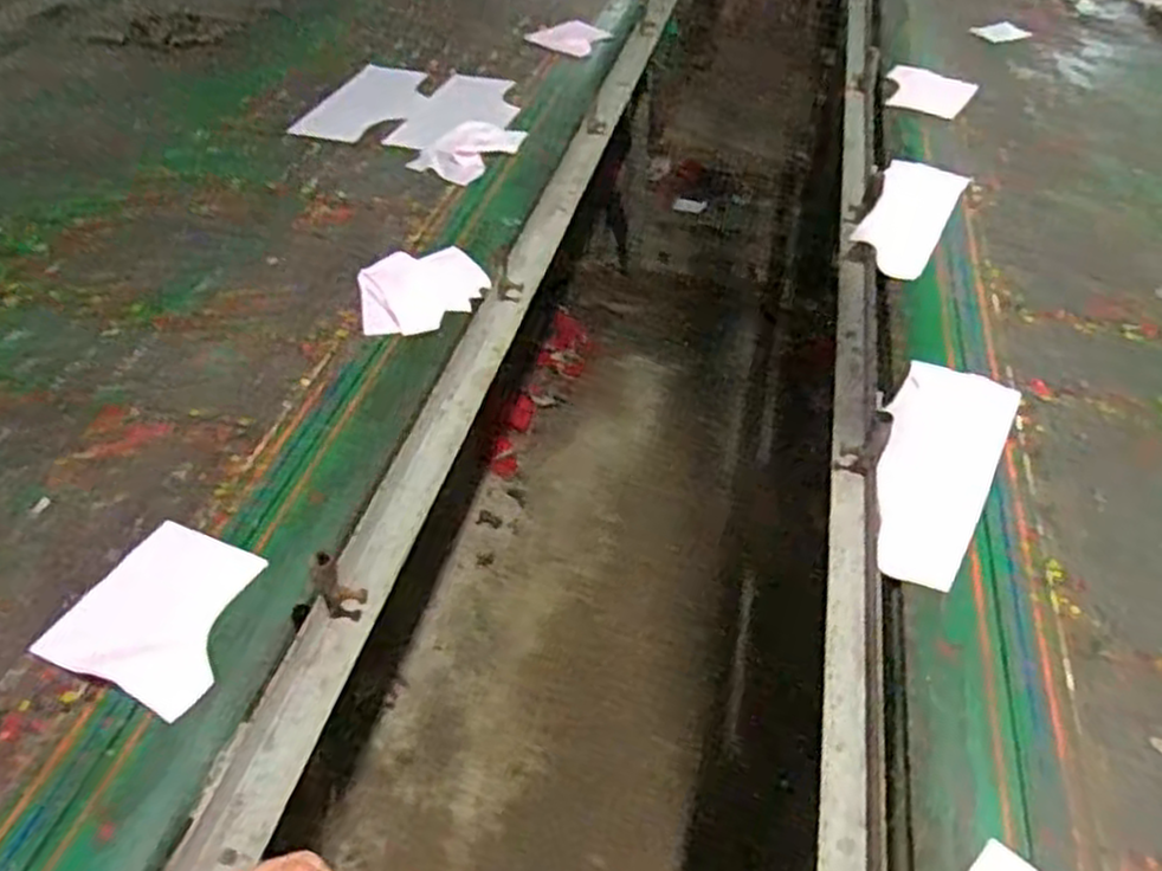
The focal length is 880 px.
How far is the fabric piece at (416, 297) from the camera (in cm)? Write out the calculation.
Edge pixels: (359, 298), (491, 285)
Real span ≈ 16.6 cm
Span in the image = √((491 - 359)² + (298 - 285)²) = 133 px
Distance = focal length · real span / span in the image = 880 · 16.6 / 133 = 109.8 cm
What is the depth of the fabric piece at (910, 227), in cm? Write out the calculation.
Edge pixels: (937, 168), (882, 274)
Real span ≈ 16.1 cm
Span in the image = √((937 - 882)² + (274 - 168)²) = 119 px
Distance = focal length · real span / span in the image = 880 · 16.1 / 119 = 119.1 cm
